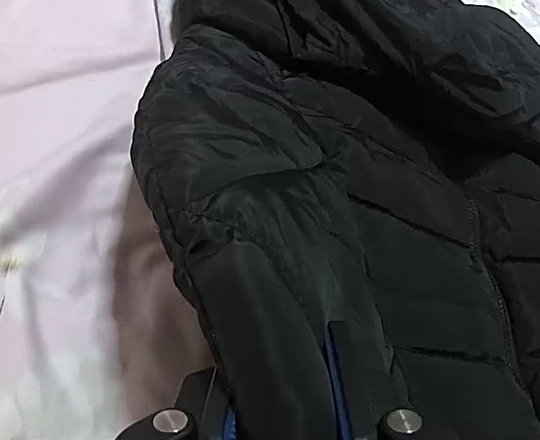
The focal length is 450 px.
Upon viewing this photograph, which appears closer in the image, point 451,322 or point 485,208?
point 451,322

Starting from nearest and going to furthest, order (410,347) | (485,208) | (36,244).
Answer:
(410,347) < (36,244) < (485,208)

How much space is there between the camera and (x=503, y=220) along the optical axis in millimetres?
264

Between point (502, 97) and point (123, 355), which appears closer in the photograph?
point (123, 355)

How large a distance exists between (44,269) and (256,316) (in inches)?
6.16

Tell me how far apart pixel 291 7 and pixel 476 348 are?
0.252m

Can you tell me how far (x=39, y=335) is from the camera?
0.613 ft

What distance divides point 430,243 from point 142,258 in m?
0.153

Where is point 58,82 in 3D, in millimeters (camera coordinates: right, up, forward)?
(-150, 96, 282)

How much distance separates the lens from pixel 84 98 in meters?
0.282

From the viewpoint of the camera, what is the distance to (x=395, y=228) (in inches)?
8.74

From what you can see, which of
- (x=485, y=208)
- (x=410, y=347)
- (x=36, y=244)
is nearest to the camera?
(x=410, y=347)

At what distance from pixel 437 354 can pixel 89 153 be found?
8.38 inches

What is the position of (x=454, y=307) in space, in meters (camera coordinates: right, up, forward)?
(0.091, -0.043, 0.207)

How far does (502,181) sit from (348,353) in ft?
0.808

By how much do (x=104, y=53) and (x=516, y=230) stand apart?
1.048ft

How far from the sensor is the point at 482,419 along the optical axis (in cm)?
17.3

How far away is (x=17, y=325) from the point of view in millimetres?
184

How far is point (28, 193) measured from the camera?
8.57 inches

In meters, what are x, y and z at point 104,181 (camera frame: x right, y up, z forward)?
(-0.095, 0.022, 0.245)

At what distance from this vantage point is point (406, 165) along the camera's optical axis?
251mm

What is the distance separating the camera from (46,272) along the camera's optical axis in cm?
20.6

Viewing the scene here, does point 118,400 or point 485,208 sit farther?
point 485,208
